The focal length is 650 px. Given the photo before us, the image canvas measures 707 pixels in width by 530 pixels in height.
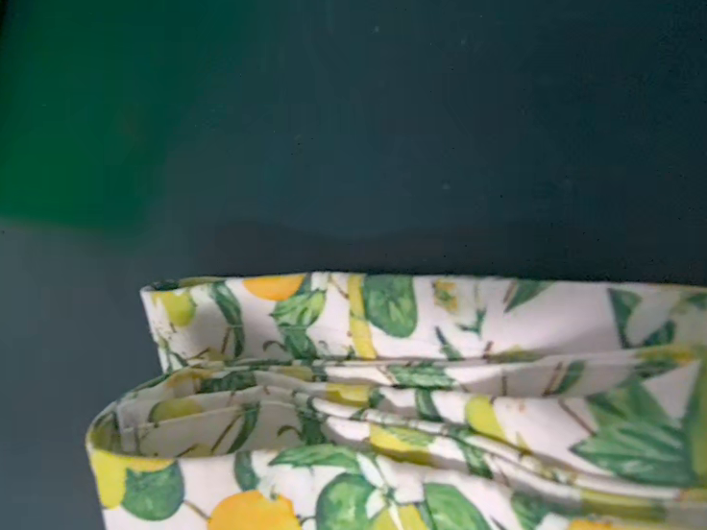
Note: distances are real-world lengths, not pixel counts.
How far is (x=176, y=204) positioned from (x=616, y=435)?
0.185 meters

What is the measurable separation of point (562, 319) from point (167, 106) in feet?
0.567

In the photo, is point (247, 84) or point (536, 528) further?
point (247, 84)

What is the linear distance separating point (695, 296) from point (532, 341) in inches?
1.18

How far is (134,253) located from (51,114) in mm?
100

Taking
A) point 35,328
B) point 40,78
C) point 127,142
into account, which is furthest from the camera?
point 35,328

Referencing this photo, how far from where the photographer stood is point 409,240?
0.159m

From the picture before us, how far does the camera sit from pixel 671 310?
108 mm

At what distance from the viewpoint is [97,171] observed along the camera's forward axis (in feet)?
0.962

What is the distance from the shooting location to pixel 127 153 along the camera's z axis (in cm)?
27.1

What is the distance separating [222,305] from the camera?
185mm

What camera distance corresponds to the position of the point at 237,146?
21.0cm

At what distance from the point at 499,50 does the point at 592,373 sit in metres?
0.066

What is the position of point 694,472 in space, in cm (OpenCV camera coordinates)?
(5.1, 2.9, 9.2)

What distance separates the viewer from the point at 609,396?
10.1 centimetres

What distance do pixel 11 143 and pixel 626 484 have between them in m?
0.380

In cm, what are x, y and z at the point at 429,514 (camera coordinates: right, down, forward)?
(1.6, 4.8, 12.6)

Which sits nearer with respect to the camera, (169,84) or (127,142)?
(169,84)

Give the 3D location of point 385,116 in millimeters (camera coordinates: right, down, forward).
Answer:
(8, -32, 162)

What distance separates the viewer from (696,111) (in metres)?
0.111

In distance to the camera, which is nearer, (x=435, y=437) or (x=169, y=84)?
(x=435, y=437)

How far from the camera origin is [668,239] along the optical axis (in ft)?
0.374

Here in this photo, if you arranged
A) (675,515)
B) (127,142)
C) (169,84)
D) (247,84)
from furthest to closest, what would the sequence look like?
(127,142) > (169,84) > (247,84) > (675,515)
